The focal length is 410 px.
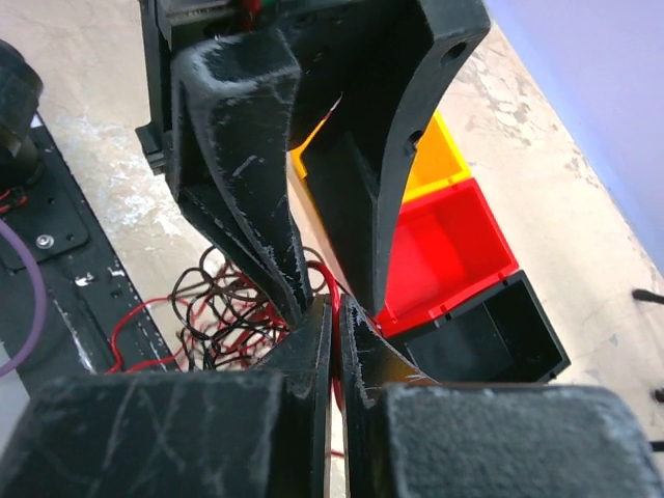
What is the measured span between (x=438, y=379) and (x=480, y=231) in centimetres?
18.2

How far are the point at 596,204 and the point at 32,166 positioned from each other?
762mm

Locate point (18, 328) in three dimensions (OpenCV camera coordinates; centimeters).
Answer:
(-27.7, 6.3, 34.7)

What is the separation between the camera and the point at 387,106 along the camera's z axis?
0.377ft

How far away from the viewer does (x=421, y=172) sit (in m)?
0.536

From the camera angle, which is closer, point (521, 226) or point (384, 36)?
point (384, 36)

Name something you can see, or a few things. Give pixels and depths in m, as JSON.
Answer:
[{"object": "snarl", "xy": [223, 312], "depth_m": 0.407}]

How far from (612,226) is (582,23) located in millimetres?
327

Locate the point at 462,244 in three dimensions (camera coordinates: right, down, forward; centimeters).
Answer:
(15.5, -1.4, 52.0)

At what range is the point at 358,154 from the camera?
0.443 ft

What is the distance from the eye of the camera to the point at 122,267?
39.6 centimetres

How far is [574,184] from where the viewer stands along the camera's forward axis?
66.2 cm

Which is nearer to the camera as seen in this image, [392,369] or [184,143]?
[392,369]

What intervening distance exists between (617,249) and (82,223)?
0.747 metres

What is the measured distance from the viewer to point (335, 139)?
142mm

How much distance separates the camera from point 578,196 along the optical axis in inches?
25.85

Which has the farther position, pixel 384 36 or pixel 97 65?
pixel 97 65

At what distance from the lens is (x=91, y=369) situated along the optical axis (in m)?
0.359
